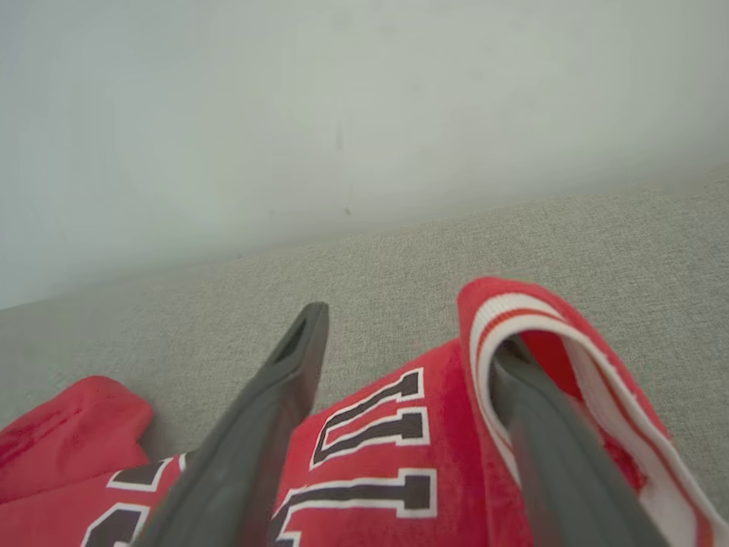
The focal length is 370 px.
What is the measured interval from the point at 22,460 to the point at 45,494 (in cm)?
3.4

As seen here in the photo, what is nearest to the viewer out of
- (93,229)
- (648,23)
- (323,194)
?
(648,23)

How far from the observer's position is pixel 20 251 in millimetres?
533

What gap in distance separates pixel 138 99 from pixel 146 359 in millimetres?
255

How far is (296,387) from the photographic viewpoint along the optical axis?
0.084m

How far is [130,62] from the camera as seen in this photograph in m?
0.352

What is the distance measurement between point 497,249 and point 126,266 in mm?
515

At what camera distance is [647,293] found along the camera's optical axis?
0.495 ft

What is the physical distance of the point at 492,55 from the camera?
0.315m

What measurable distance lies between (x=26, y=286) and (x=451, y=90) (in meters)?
0.644

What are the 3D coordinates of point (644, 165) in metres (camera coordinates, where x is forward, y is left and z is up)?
(0.364, -0.295, 0.116)

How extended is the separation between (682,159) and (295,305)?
0.416 meters

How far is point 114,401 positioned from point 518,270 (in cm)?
22.3

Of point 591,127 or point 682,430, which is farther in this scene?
point 591,127

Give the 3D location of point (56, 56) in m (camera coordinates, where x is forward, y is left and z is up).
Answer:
(0.353, 0.264, 0.186)

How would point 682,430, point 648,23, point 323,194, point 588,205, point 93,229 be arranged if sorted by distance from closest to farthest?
point 682,430
point 588,205
point 648,23
point 323,194
point 93,229

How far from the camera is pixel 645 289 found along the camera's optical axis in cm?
15.3

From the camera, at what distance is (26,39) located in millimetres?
345

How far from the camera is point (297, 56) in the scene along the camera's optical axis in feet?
1.097

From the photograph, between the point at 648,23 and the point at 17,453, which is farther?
the point at 648,23

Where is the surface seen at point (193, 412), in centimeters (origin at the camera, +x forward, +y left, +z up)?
(20.5, 9.1, -7.5)

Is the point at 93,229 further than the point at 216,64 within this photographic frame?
Yes

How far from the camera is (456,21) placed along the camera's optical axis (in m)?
0.301
